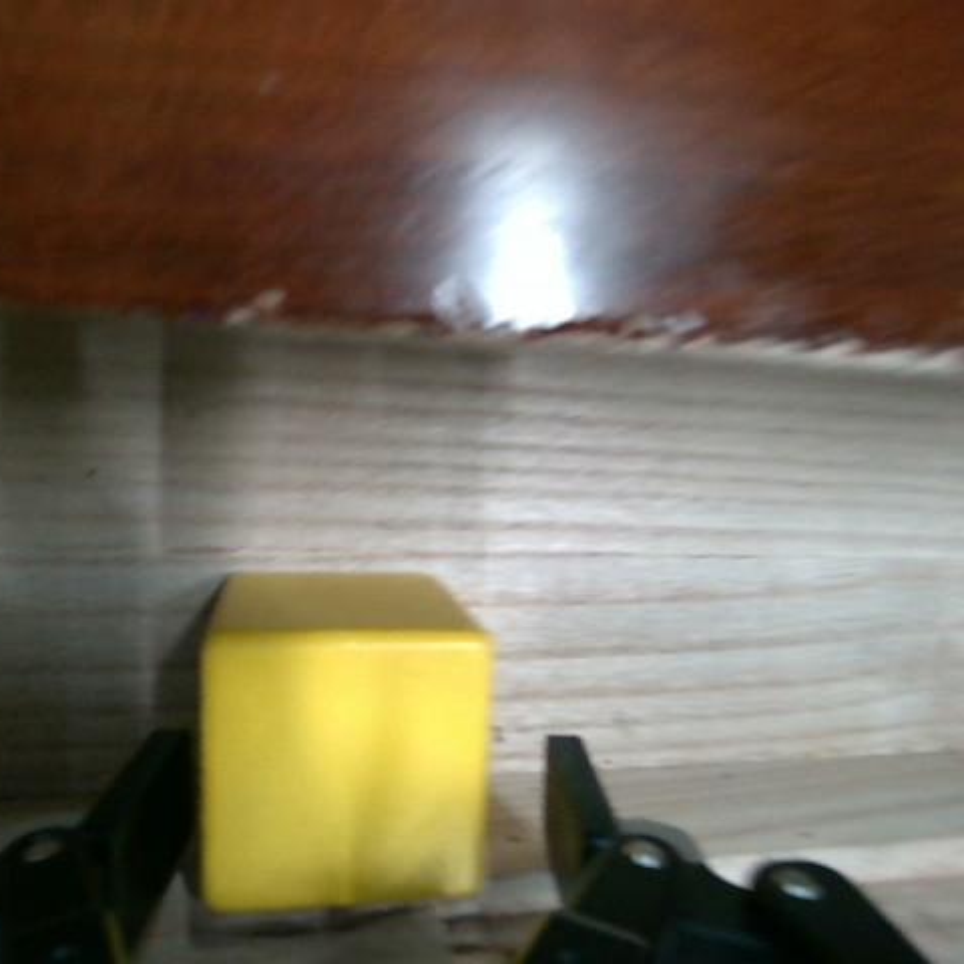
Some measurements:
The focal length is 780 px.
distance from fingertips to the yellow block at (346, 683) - 5 centimetres
